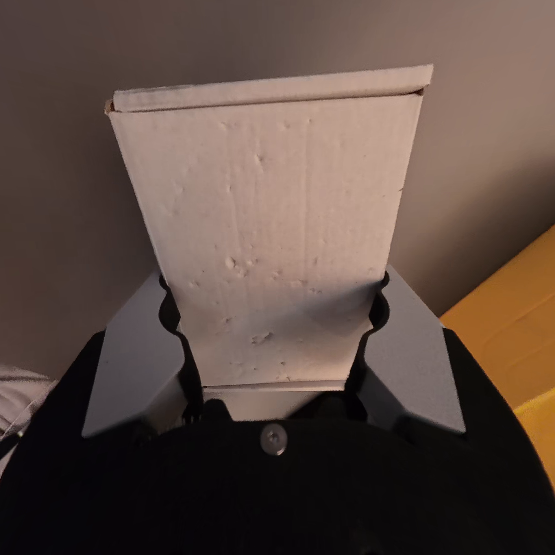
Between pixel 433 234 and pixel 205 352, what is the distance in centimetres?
20.6

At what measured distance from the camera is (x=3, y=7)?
0.409 ft

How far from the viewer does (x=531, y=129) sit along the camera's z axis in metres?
0.165

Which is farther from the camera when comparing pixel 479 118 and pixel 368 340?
pixel 479 118

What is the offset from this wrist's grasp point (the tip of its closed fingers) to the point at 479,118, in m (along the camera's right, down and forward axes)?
(0.141, -0.096, 0.007)

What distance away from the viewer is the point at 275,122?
0.078 metres

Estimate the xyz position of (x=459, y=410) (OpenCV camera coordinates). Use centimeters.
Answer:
(4.6, 3.4, 5.9)

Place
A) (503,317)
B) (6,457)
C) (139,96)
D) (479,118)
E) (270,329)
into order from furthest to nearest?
1. (6,457)
2. (503,317)
3. (479,118)
4. (270,329)
5. (139,96)

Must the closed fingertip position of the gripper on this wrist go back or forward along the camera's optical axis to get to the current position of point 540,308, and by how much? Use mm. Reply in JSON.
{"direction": "forward", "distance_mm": 19}

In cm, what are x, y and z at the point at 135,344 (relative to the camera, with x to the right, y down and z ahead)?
(-4.7, 2.2, 7.7)

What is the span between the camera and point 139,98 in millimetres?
73

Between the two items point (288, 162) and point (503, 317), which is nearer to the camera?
point (288, 162)

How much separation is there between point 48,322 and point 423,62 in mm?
375

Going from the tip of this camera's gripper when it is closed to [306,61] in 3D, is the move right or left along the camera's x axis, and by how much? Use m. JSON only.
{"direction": "right", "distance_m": 0.019}

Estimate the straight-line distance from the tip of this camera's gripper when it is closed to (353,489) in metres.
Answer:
0.123

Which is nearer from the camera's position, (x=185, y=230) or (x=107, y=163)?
(x=185, y=230)

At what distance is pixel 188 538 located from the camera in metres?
0.038

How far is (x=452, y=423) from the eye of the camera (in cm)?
5.6

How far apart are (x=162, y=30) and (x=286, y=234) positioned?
0.144 m

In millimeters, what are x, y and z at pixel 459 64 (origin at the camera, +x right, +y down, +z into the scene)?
(114, -133, 145)

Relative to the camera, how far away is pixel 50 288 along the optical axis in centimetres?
21.3

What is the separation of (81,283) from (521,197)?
0.383 meters

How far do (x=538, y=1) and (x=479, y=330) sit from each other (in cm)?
21.4

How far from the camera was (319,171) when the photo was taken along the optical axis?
3.41 inches

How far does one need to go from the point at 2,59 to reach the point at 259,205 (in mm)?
186

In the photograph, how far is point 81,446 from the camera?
0.173 feet

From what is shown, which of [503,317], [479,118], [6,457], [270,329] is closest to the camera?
[270,329]
